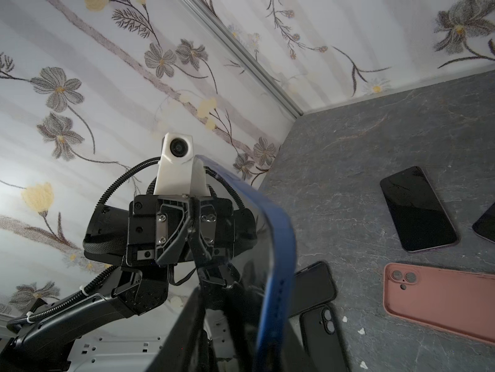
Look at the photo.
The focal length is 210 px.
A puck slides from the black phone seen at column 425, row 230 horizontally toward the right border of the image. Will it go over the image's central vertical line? No
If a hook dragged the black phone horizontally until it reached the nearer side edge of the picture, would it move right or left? Right
